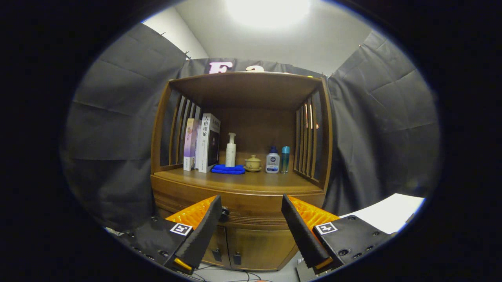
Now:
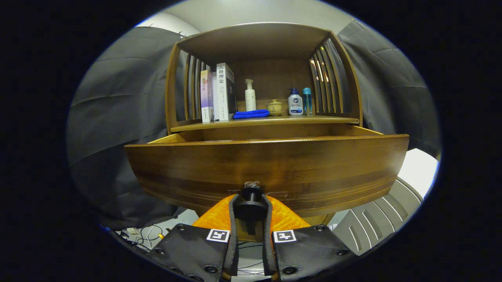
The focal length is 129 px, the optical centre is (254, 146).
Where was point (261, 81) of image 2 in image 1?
[246, 131]
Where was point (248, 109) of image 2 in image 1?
[226, 163]
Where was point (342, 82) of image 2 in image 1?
[320, 146]
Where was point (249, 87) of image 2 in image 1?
[231, 141]
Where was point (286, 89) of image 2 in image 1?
[267, 144]
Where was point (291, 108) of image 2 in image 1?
[267, 166]
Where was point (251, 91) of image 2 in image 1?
[232, 146]
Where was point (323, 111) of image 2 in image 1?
[298, 170]
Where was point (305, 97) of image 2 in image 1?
[283, 156]
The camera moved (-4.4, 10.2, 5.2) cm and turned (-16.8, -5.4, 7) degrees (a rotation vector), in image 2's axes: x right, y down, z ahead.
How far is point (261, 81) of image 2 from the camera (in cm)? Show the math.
Match in image 1: (246, 131)
Lens distortion: too large to triangulate
Depth by eye ≈ 56.8 cm
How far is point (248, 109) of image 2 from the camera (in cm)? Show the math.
Match in image 1: (226, 163)
Lens distortion: too large to triangulate
Depth by eye ≈ 51.9 cm
